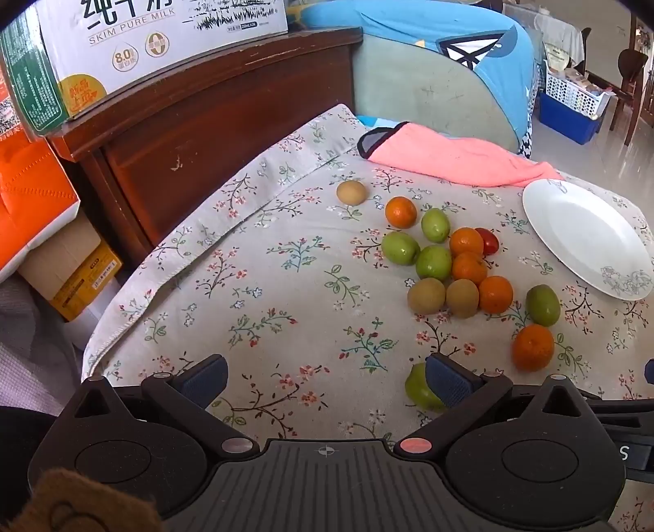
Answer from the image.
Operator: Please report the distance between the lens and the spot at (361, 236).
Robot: 28.5 cm
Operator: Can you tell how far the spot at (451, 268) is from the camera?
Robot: 23.1 cm
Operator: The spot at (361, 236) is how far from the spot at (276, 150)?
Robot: 17.4 cm
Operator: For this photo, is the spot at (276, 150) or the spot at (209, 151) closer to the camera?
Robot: the spot at (209, 151)
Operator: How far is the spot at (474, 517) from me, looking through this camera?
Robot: 3.6 cm
